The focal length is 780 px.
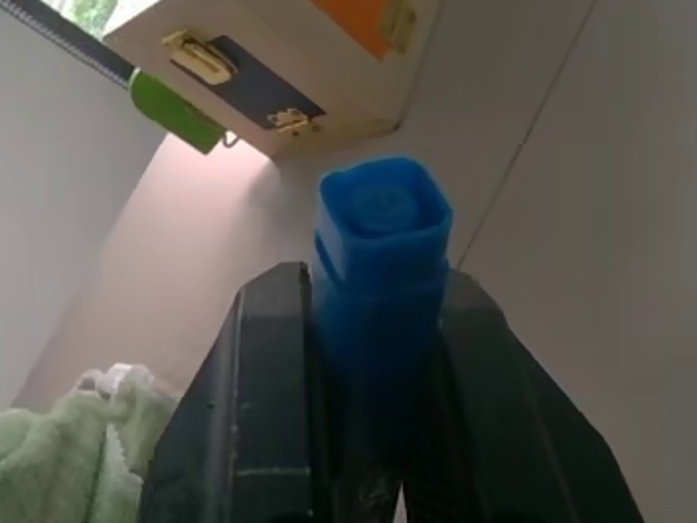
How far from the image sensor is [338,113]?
39.5 cm

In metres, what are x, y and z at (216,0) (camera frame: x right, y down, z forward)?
(-0.059, -0.116, 0.339)

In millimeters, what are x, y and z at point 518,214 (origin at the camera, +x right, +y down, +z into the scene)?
(64, -18, 303)

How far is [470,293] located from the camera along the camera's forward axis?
0.271 feet

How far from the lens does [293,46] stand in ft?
1.18

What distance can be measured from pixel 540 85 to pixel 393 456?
0.28 m

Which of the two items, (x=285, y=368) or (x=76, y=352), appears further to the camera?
(x=76, y=352)

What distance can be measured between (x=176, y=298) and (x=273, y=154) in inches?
4.27

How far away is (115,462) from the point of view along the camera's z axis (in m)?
0.36

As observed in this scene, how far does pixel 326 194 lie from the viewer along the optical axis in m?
0.07

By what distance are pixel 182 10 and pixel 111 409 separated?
0.20 metres

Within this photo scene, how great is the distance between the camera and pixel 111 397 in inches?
14.99

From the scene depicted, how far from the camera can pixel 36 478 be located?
34.7 cm

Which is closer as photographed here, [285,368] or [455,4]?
[285,368]

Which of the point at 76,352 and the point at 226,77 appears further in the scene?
the point at 76,352

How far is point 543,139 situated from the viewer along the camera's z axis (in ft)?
1.03

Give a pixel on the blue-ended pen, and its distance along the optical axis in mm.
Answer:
(380, 249), 65 mm

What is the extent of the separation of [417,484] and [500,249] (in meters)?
0.23
